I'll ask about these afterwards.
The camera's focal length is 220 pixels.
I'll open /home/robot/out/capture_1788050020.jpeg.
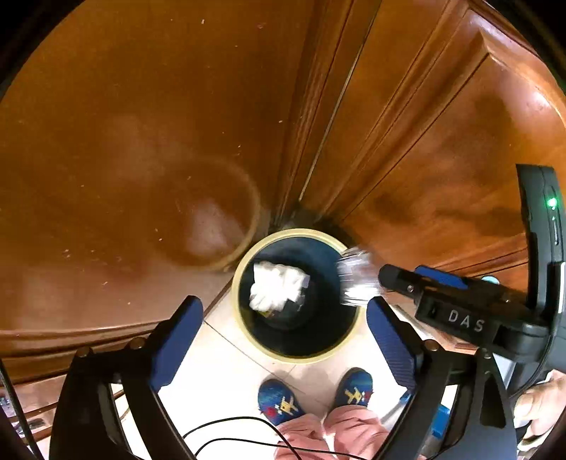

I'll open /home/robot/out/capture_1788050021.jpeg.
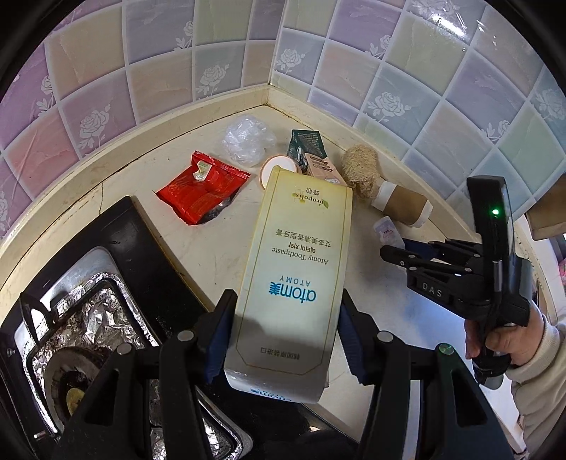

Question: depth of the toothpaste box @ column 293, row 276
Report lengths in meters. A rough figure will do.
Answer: 0.10 m

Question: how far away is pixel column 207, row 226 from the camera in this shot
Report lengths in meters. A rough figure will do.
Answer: 0.23 m

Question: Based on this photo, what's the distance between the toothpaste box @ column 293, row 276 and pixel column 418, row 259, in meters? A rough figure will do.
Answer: 0.14 m

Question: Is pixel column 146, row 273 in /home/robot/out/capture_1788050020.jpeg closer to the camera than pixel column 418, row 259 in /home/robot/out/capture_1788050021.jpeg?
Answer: Yes

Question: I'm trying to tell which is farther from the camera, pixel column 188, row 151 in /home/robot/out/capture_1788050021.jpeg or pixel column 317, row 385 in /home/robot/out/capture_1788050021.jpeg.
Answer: Pixel column 188, row 151 in /home/robot/out/capture_1788050021.jpeg

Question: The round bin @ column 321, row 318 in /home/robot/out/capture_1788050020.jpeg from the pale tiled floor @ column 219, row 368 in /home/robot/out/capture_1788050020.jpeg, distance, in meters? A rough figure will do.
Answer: 0.31 m

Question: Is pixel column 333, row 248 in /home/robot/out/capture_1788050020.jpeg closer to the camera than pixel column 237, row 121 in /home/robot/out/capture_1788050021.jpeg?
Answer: No

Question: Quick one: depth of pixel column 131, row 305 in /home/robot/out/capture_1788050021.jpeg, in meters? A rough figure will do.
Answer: 0.16 m

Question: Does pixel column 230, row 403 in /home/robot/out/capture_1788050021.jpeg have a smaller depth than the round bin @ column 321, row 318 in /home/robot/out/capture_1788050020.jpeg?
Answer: Yes

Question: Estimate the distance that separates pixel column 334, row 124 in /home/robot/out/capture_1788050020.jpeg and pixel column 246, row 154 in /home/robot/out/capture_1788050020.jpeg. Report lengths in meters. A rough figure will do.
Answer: 0.15 m

